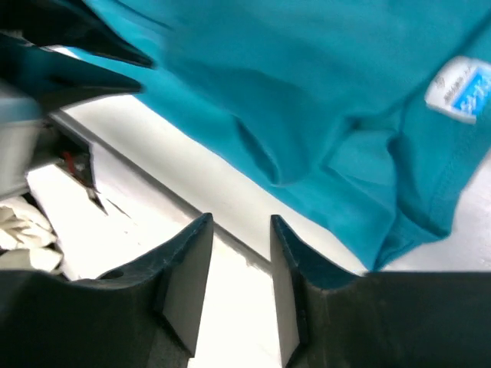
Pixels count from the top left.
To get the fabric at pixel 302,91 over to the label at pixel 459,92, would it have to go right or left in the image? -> Right.
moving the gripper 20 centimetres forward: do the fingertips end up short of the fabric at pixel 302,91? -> No.
